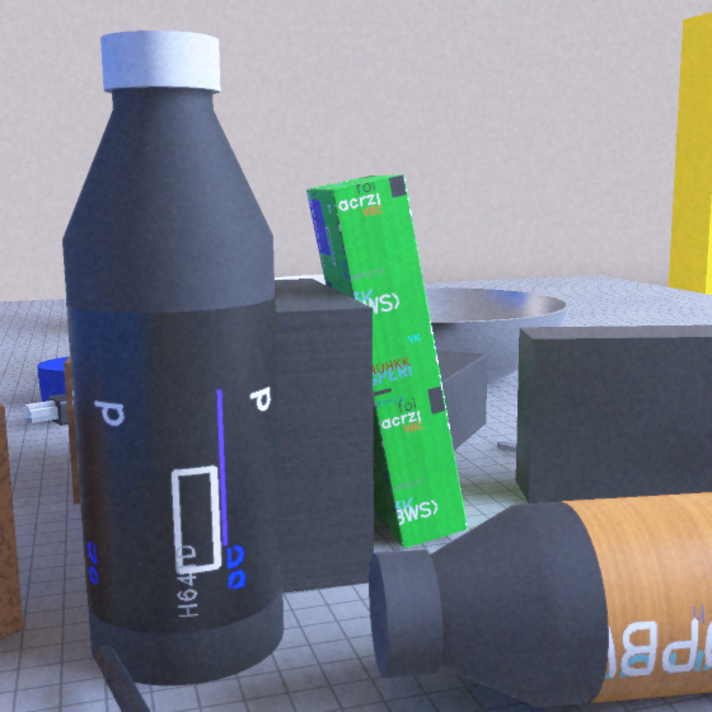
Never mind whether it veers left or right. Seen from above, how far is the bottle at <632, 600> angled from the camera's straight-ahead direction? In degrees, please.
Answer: 82
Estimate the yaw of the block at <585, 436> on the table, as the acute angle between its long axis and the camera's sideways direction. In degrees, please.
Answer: 1
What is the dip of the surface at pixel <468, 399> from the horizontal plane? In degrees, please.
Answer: 90
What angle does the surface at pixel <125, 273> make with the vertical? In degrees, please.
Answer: 0
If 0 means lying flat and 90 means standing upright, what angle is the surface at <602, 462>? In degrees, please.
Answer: 90
